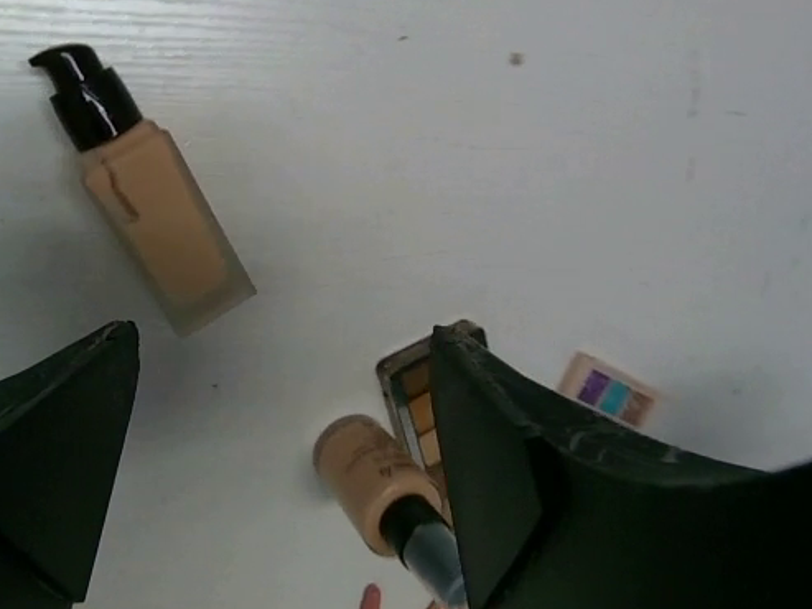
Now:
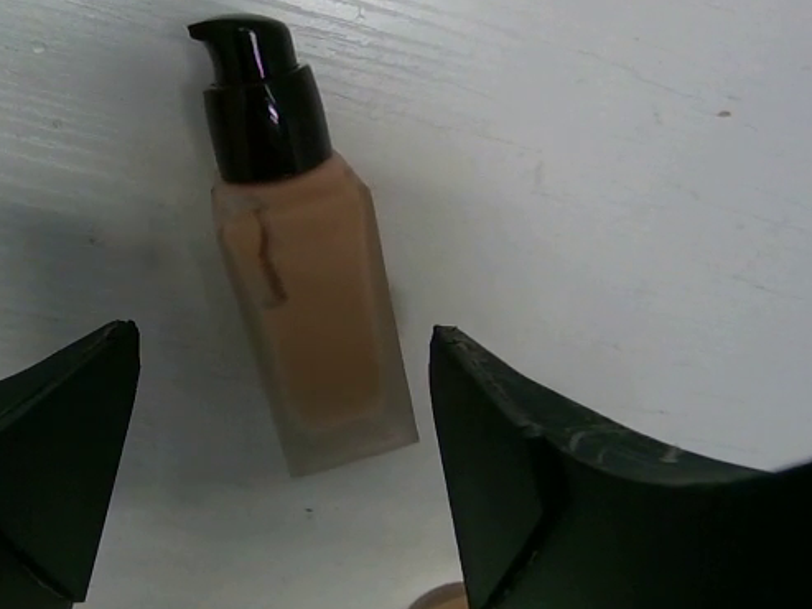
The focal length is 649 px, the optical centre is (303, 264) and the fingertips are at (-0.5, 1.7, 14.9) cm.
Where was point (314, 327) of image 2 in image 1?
[162, 229]
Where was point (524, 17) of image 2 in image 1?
[249, 7]
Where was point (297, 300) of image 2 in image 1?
[145, 214]
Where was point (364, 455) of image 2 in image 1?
[225, 310]
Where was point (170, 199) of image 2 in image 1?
[48, 178]
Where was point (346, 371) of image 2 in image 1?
[193, 254]
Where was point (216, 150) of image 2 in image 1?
[68, 133]
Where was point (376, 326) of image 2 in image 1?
[203, 222]
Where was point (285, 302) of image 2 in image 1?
[138, 217]
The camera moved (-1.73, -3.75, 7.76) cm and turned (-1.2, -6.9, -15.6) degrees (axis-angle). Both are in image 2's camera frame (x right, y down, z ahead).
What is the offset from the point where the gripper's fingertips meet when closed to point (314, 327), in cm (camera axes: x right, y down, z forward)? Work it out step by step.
Same point in image 1: (162, 229)
Lens distortion: small
Corrected for the turn = (162, 229) rotated by (1.2, 6.9, 15.6) degrees = (257, 191)
Parallax in y = 191 - 327 = -136 px
Pixels from centre = 191 - 264 = -73 px
Depth = (focal length * move down - pixels from centre * move ahead) / parallax = (649 * (-3.75) - (-73) * 7.76) / (-136) = (-2433.75 - (-566.48)) / (-136) = -1867.27 / (-136) = 13.7 cm
Right of the camera = (x - centre x) * depth / focal length = (314 - 303) * 13.7 / 649 = 0.2 cm
Down from the camera = (y - centre y) * depth / focal length = (327 - 264) * 13.7 / 649 = 1.3 cm
Offset = (right, down, depth) - fingertips = (0.2, 1.3, 13.7) - (-0.5, 1.7, 14.9) = (0.7, -0.4, -1.2) cm
Between the fingers? maybe
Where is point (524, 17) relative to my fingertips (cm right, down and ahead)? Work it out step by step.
Same point in image 1: (249, 7)
Lens distortion: small
Corrected for the turn = (249, 7) rotated by (1.2, 6.9, 15.6) degrees = (400, -4)
Parallax in x = 400 - 524 = -124 px
Pixels from centre = 400 - 303 = 97 px
Depth = (focal length * move right - pixels from centre * move ahead) / parallax = (649 * (-1.73) - 97 * 7.76) / (-124) = (-1122.77 - 752.72) / (-124) = -1875.49 / (-124) = 15.1 cm
Right of the camera = (x - centre x) * depth / focal length = (524 - 303) * 15.1 / 649 = 5.1 cm
Down from the camera = (y - centre y) * depth / focal length = (17 - 264) * 15.1 / 649 = -5.7 cm
Offset = (right, down, depth) - fingertips = (5.1, -5.7, 15.1) - (-0.5, 1.7, 14.9) = (5.6, -7.4, 0.2) cm
Between the fingers? no
